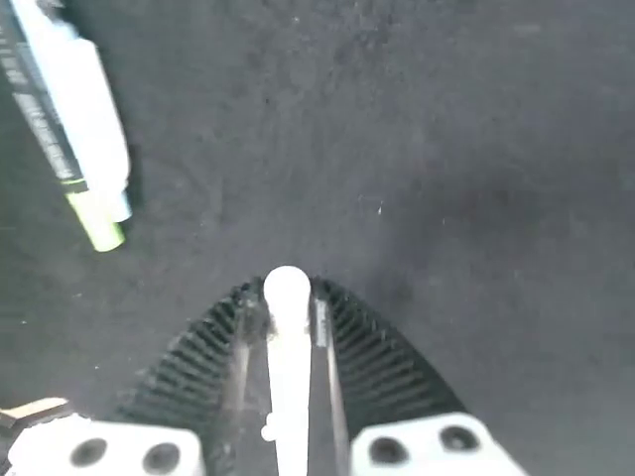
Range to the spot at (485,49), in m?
Roughly 0.120 m.
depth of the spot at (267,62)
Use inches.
Roughly 5.2 in.
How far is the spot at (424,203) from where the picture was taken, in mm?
Roughly 151 mm.
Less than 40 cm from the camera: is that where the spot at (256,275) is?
Yes.
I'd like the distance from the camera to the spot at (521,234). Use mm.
Roughly 152 mm.
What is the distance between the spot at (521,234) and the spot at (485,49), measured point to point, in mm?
Roughly 64 mm.
